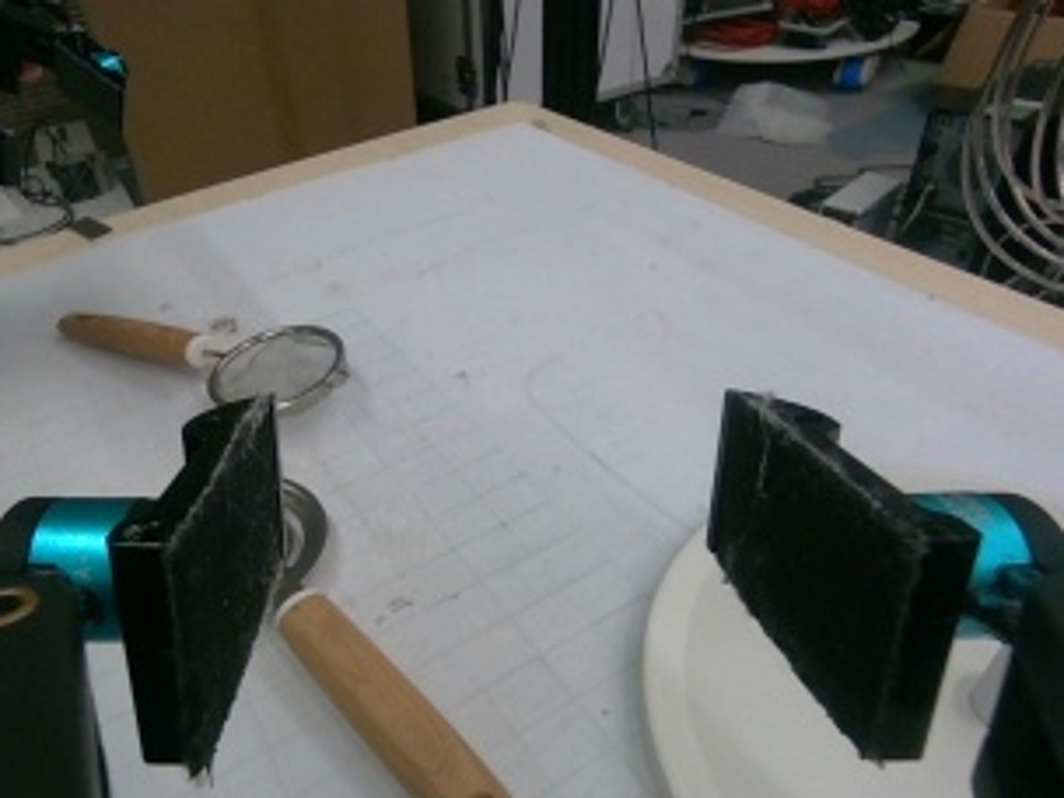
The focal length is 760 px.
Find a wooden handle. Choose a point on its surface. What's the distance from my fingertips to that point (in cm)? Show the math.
Where the fingertips would meet: pixel (481, 462), depth ≈ 11.2 cm
Wooden handle: pixel (421, 747), depth ≈ 22.7 cm
Forward = object depth - fingertip depth = 22.7 - 11.2 = 11.5 cm
Right of the fingertips ≈ -0.9 cm
Down from the fingertips ≈ 9.2 cm
Total distance = √(forward² + right² + down²) = √(11.5² + (-0.9)² + 9.2²) = 14.8 cm
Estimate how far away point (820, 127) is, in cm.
226.8
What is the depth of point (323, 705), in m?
0.26
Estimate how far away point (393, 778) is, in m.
0.24
